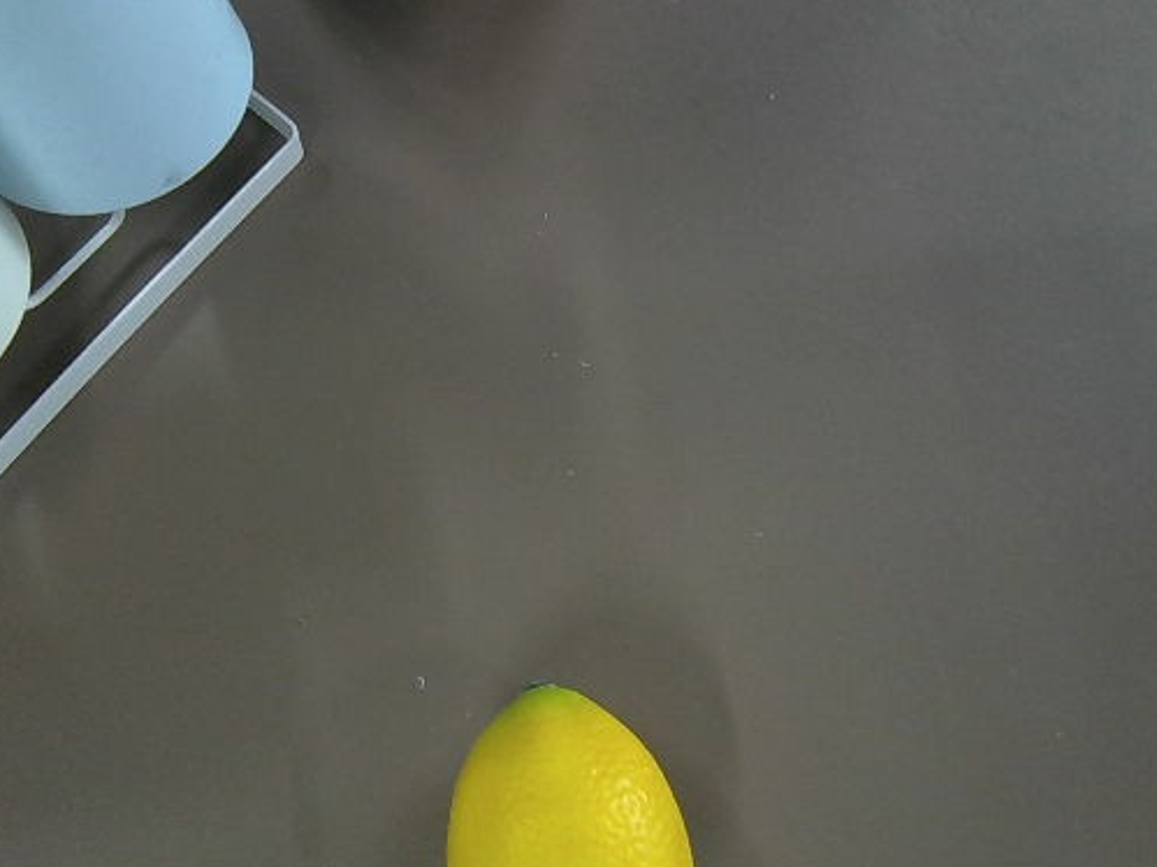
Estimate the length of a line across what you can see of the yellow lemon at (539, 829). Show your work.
True size ≈ 6.1 cm
Edges: (450, 829), (685, 829)
Size in pixels = 685 - 450 = 235 px
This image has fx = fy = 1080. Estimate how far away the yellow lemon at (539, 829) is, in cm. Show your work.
Depth = focal length × true size / size in pixels = 1080 × 6.1 / 235 = 28.0 cm
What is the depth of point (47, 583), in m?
0.32
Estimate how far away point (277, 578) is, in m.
0.33
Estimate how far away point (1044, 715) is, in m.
0.33
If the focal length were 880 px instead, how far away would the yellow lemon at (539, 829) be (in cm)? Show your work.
Depth = focal length × true size / size in pixels = 880 × 6.1 / 235 = 22.8 cm
